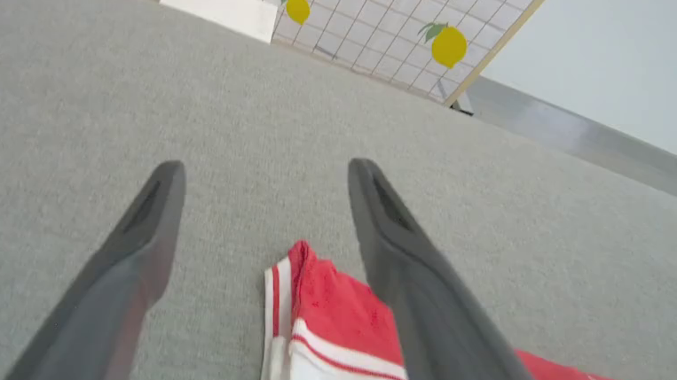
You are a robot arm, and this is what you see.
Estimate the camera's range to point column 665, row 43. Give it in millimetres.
Around 1195mm
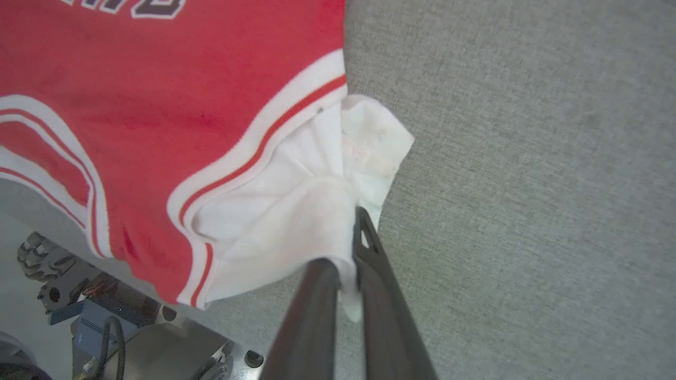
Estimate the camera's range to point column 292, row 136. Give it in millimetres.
Around 114mm
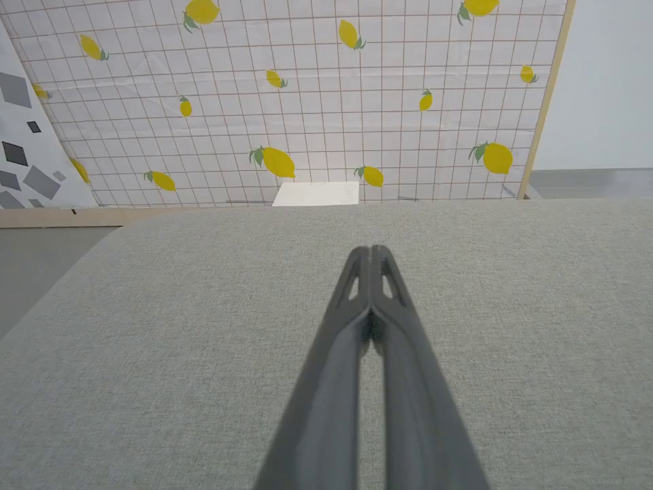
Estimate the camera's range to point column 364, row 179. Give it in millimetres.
Around 932mm
